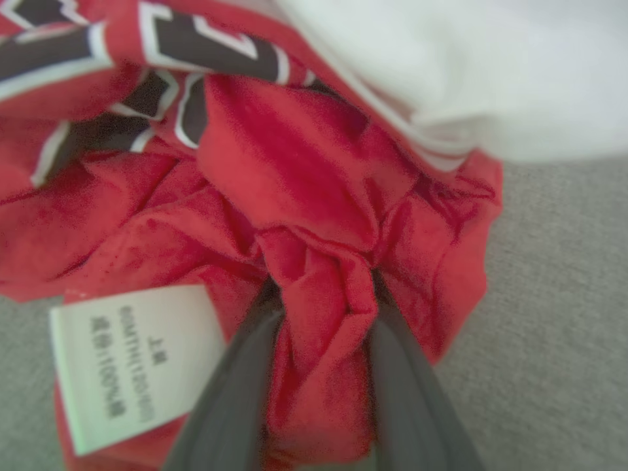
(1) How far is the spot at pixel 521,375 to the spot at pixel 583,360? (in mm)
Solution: 17
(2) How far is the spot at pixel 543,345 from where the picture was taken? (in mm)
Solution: 75
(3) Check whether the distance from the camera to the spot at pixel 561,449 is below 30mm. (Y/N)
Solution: N
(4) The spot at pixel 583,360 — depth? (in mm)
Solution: 74
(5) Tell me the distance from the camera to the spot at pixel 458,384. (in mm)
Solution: 73
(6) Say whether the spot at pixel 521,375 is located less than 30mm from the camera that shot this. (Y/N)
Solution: N
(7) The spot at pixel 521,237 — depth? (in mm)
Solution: 85
